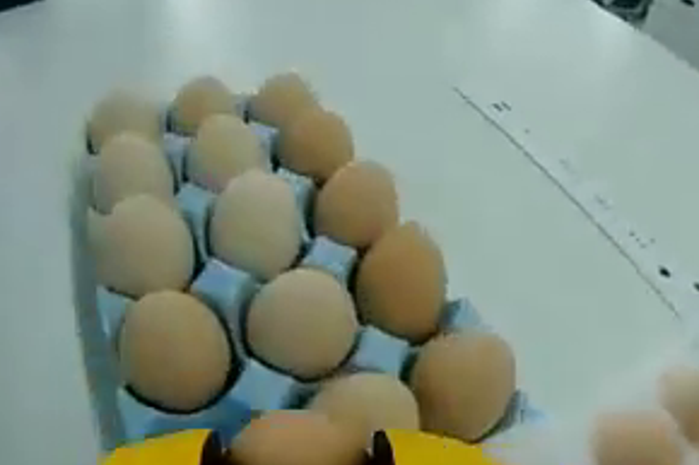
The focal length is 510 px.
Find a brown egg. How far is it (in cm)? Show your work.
Pixel: (398, 275)
Endpoints: (355, 281), (444, 281)
Span in the image = 444 - 355 = 89 px
Actual span ≈ 3.7 cm
Distance from the camera = focal length · actual span / span in the image = 510 · 3.7 / 89 = 21.2 cm
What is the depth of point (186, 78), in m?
0.41
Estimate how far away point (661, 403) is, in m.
0.18
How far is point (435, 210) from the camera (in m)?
0.29
